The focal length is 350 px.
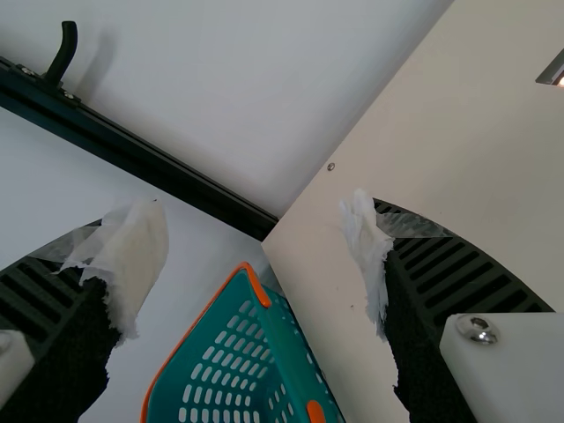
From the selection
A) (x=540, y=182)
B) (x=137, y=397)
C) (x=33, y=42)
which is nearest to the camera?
(x=540, y=182)

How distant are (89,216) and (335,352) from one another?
400 millimetres

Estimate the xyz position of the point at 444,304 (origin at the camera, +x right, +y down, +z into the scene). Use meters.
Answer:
(0.037, 0.023, 0.078)

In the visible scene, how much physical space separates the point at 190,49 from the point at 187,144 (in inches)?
5.19

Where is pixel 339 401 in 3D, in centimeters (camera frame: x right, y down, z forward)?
(5.7, 19.4, 33.9)

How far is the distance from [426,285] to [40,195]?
0.542 m

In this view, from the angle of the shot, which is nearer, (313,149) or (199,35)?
(199,35)

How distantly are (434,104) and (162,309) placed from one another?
56.7 centimetres

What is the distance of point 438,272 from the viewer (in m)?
0.087

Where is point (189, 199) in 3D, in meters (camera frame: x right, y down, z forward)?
(-0.136, -0.009, 0.507)

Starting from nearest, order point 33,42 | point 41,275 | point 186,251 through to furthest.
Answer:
point 41,275
point 33,42
point 186,251

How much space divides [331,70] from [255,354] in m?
0.480

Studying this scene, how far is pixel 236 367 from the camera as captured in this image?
22.69 inches

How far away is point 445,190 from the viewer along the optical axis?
14.33 inches

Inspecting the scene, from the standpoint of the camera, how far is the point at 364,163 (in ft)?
1.563

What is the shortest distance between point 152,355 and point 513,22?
793 millimetres

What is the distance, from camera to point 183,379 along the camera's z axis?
53.9cm

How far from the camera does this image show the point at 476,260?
0.290 ft

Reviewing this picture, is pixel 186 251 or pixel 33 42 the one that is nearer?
pixel 33 42

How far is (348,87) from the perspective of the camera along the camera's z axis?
0.548m

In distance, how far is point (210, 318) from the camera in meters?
0.528

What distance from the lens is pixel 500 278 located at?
0.274ft
